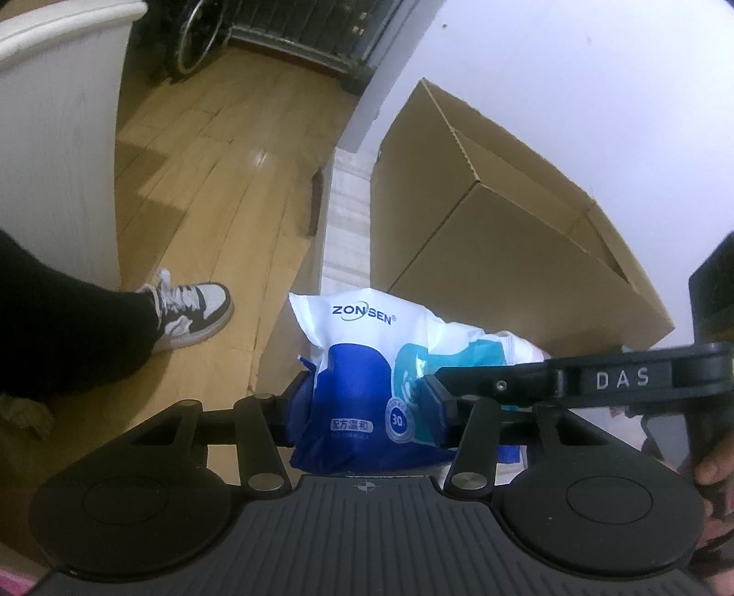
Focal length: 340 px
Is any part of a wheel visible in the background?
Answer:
Yes, near the top left
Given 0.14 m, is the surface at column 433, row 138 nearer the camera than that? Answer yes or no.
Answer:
no
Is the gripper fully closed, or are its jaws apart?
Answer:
Jaws apart, around a package
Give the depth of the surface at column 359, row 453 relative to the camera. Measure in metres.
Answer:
0.130 m
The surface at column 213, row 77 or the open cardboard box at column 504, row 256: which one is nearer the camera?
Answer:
the open cardboard box at column 504, row 256
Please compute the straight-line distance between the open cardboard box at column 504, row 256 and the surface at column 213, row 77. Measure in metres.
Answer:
1.789 m
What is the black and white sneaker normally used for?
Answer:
Wearing on a foot
